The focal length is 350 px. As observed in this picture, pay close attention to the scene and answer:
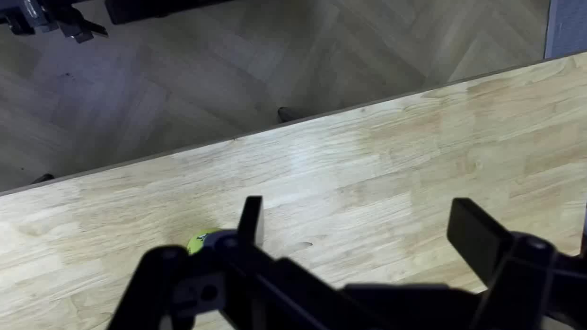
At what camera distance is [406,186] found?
686 mm

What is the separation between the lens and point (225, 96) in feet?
4.698

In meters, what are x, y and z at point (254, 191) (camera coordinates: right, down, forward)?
(-0.067, 0.047, 0.603)

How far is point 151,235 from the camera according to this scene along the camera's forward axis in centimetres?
57.6

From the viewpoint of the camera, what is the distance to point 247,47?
4.603ft

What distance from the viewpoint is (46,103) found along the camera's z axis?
1.269 metres

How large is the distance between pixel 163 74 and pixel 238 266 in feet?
4.557

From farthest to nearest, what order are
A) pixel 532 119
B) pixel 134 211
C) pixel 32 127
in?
1. pixel 32 127
2. pixel 532 119
3. pixel 134 211

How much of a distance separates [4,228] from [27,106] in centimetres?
96.4

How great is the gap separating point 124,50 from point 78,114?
295 millimetres

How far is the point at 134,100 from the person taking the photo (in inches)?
52.93

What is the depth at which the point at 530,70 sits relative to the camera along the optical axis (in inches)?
26.94

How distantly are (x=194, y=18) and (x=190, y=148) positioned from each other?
3.126 feet

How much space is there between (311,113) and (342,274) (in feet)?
3.161

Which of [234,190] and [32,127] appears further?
[32,127]

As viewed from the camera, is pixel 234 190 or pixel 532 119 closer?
pixel 234 190

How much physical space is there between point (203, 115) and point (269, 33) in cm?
42.8

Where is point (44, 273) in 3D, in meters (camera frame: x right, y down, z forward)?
(-0.393, 0.173, 0.547)

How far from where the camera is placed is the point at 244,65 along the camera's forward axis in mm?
1418

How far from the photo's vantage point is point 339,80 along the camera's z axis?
1.548 metres

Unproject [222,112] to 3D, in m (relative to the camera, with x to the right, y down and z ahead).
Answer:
(-0.295, -0.218, 1.446)

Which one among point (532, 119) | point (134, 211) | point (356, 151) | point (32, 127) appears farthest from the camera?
point (32, 127)

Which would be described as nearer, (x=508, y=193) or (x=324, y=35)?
(x=508, y=193)
